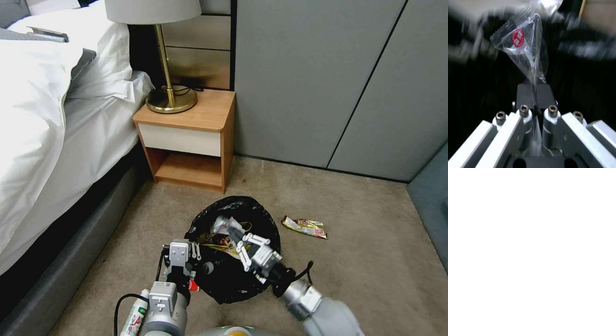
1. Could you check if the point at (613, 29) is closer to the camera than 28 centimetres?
No
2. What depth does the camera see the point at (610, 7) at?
66.2 centimetres
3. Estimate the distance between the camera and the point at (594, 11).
73.5 centimetres
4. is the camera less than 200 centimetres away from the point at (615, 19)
Yes
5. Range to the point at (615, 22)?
64.7 centimetres
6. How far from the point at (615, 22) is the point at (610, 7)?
7.4 centimetres
